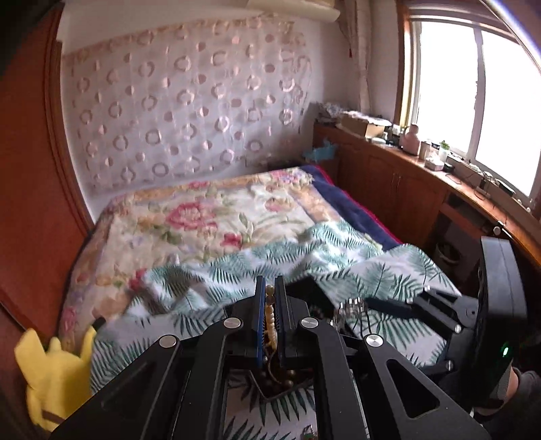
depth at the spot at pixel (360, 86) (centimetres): 151
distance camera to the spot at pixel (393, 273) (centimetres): 35
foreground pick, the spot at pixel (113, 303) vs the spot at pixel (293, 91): spot at pixel (113, 303)
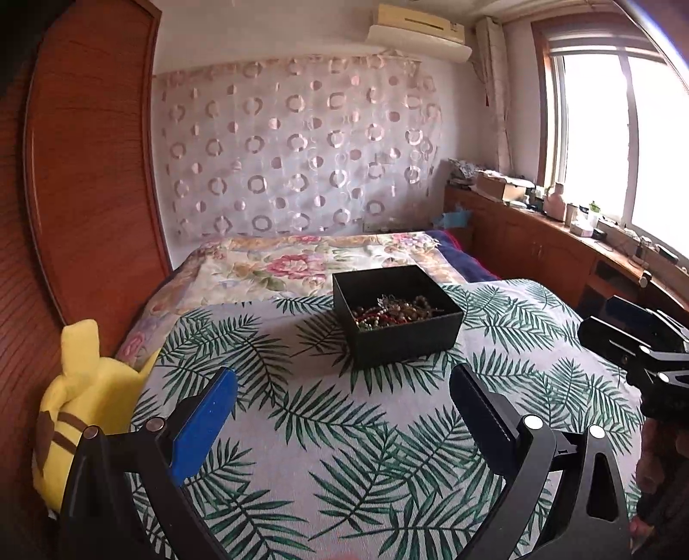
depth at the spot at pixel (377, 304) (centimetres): 38
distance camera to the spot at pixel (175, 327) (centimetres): 34
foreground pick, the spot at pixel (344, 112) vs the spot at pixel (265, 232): spot at pixel (344, 112)
